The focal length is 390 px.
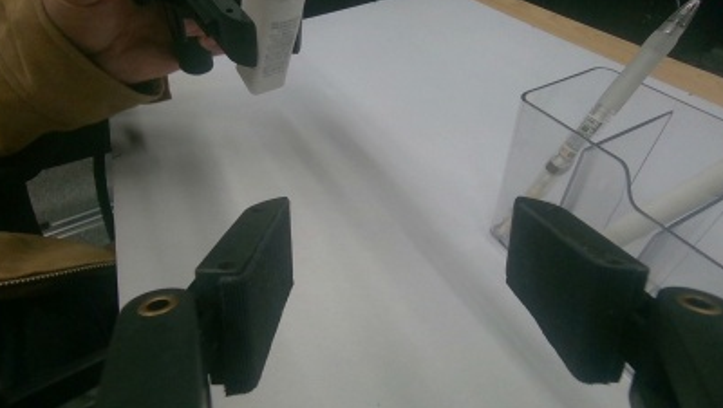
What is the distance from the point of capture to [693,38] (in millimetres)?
1761

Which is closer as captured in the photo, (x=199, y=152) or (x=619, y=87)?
(x=619, y=87)

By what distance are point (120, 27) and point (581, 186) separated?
285mm

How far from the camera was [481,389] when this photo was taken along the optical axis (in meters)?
0.195

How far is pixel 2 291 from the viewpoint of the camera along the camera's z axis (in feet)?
0.903

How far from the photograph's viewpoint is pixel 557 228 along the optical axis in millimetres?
82

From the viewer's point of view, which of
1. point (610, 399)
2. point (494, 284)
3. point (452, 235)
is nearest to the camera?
point (610, 399)

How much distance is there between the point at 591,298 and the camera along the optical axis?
0.230ft

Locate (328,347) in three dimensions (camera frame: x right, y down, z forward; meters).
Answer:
(-0.018, 0.078, 0.213)

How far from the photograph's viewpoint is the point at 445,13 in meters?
0.546

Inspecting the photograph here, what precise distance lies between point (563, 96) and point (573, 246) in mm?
159

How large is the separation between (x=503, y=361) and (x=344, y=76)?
1.075 ft

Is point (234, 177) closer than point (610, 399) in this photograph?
No

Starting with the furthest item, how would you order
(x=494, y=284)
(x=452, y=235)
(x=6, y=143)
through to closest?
(x=6, y=143) → (x=452, y=235) → (x=494, y=284)

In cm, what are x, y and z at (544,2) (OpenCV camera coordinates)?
(65.2, -71.7, 138.3)

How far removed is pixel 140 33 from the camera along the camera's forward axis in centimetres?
25.8

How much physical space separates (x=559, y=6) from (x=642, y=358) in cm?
166.2

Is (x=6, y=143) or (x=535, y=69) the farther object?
(x=535, y=69)

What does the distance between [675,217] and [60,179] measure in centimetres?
163.6

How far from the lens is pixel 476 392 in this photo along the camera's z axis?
19.4 centimetres

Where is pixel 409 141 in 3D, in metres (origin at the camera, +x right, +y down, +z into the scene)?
(0.041, -0.054, 0.341)

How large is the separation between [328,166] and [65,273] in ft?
0.746

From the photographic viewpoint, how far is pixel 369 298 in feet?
0.766
